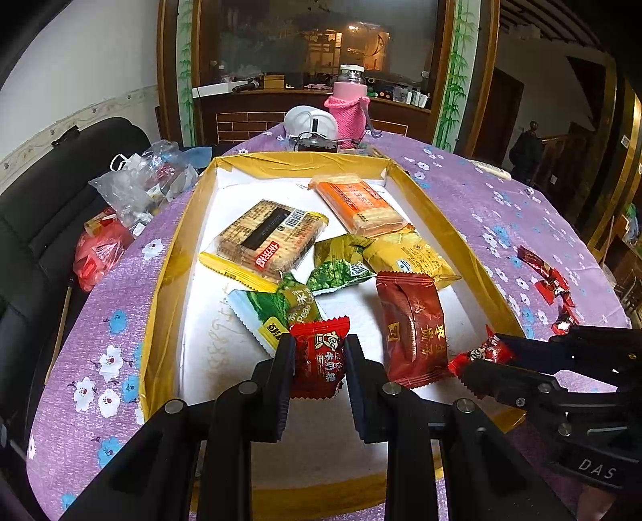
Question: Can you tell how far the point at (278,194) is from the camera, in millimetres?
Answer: about 274 millimetres

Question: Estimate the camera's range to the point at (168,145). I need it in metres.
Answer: about 0.827 metres

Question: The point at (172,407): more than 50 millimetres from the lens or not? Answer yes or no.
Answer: yes

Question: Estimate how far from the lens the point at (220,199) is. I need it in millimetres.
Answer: about 260 millimetres

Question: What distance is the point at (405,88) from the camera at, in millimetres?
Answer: about 885 millimetres

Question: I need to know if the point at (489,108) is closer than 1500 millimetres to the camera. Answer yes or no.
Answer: no

